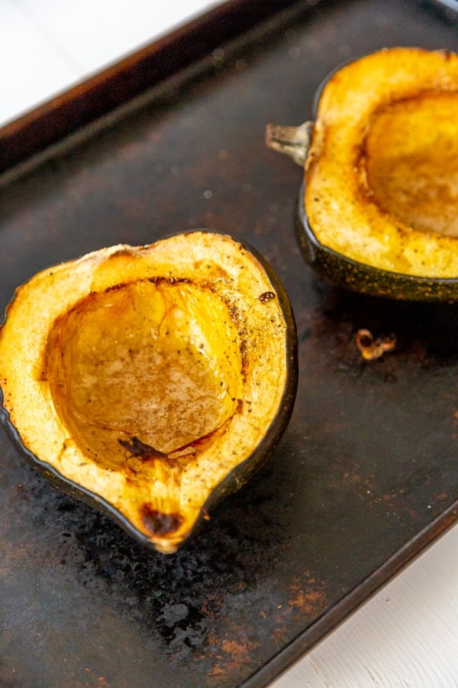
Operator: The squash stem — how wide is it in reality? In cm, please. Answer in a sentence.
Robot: I'd estimate 1.3 cm.
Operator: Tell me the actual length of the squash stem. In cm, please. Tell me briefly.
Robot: Best guess, 2.1 cm.
